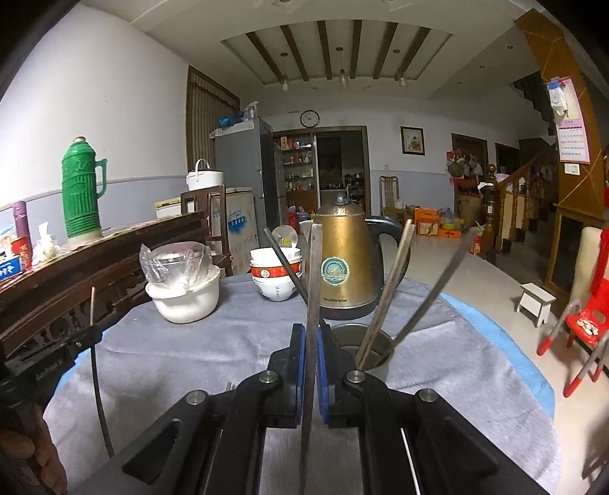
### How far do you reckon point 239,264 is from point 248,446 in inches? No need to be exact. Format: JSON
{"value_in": 87}

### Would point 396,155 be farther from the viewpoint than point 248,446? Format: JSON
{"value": true}

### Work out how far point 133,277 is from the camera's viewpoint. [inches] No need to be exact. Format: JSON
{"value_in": 21}

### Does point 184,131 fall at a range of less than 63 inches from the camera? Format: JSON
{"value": false}

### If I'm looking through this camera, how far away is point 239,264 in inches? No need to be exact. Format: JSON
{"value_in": 85}

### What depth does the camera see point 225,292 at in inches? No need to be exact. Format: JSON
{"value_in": 23}

